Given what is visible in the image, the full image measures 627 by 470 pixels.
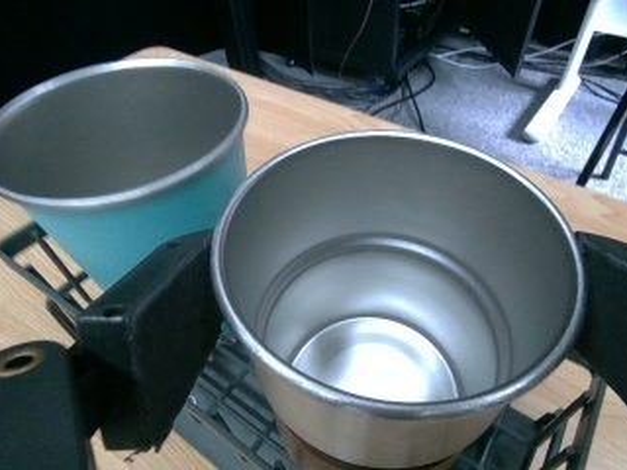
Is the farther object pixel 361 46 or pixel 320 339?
pixel 361 46

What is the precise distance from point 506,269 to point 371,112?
1545mm

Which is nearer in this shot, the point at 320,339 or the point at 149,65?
the point at 320,339

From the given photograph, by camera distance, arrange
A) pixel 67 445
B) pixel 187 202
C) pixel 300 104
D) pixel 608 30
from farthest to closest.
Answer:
pixel 608 30 > pixel 300 104 > pixel 187 202 > pixel 67 445

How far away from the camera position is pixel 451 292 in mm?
130

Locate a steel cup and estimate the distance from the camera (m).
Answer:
[394, 294], 0.142 m

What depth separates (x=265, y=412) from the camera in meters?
0.208

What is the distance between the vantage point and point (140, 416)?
0.066 meters

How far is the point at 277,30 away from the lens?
4.676 ft

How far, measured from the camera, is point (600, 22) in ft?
4.379

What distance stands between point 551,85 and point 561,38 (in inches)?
12.16

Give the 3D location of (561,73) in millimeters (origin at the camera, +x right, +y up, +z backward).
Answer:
(1027, 671, -1676)

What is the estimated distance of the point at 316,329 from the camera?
0.145 meters

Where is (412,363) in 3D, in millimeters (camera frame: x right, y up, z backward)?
(33, -42, -137)

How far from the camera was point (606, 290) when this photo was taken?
74 mm

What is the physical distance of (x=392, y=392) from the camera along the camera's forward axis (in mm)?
132

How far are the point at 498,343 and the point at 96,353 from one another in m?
0.093

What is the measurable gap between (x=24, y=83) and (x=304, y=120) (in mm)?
1095

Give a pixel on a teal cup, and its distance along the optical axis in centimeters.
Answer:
(124, 167), 19.3 centimeters
